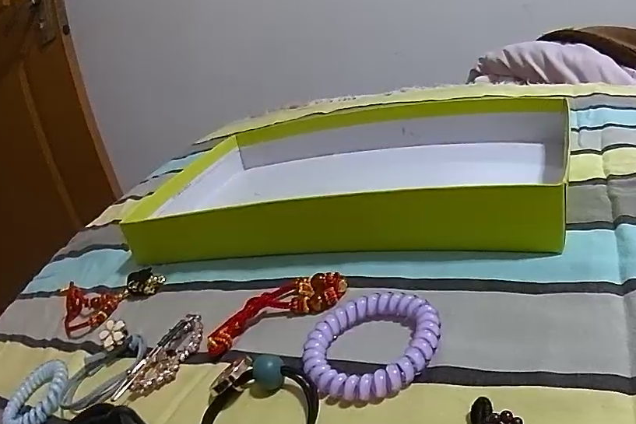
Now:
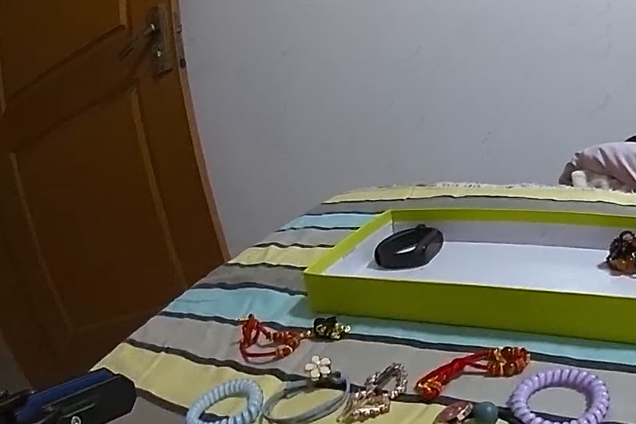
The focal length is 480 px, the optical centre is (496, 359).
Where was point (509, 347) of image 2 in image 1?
[322, 273]
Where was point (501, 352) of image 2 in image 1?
[310, 282]
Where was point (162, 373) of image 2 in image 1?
[2, 364]
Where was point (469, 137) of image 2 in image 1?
[375, 59]
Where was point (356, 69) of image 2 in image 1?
[251, 4]
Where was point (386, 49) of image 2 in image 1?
out of view
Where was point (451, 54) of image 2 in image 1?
out of view
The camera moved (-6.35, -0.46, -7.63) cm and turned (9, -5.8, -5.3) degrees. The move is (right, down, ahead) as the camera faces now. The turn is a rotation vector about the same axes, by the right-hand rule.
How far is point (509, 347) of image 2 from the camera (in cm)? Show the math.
In image 1: (322, 273)
Lens distortion: too large to triangulate
Depth by eye ≈ 30.2 cm
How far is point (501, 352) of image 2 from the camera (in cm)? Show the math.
In image 1: (310, 282)
Lens distortion: too large to triangulate
Depth by eye ≈ 29.3 cm
